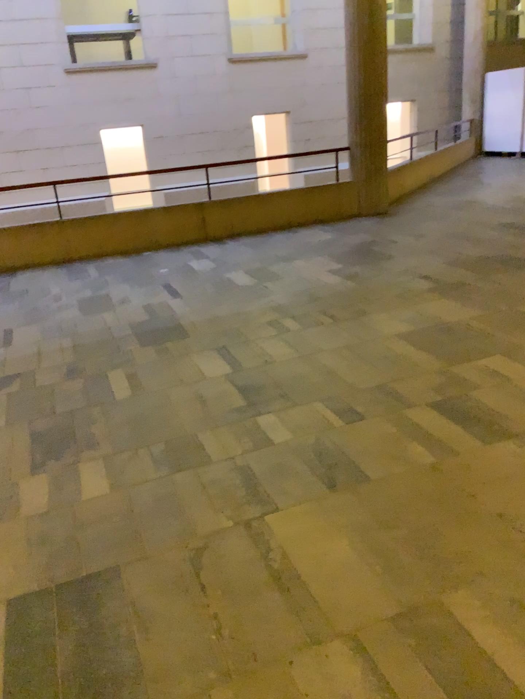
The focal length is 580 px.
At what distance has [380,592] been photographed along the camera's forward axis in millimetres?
1794

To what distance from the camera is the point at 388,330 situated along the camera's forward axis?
396 cm

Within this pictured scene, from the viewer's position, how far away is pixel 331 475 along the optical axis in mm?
2420

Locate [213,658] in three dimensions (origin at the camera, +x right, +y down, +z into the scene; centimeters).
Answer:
(-14, 89, 163)

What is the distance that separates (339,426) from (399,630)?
121 centimetres

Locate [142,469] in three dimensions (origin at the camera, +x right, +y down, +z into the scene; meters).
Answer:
(-0.53, 0.57, 2.58)

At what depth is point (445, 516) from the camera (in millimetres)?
2109

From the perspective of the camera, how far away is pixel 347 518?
7.02 ft

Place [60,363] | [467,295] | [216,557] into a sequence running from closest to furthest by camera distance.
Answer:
[216,557] < [60,363] < [467,295]

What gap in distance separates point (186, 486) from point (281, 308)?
7.84 feet

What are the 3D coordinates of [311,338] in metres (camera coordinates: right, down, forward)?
(0.34, -0.02, 3.93)

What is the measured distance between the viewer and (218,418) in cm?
298

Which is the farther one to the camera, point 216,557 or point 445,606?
point 216,557

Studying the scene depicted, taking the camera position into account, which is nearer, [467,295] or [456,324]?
[456,324]

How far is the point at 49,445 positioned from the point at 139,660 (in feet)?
4.75

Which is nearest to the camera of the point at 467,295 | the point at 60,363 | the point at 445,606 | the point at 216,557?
the point at 445,606

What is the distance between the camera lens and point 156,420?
3.01 m

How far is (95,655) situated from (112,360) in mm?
2377

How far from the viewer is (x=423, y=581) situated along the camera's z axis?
182 centimetres

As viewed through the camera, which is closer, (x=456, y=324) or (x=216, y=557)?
(x=216, y=557)

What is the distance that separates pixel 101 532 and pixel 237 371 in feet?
4.93

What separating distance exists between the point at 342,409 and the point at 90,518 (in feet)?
4.32

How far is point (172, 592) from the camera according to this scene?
6.13ft
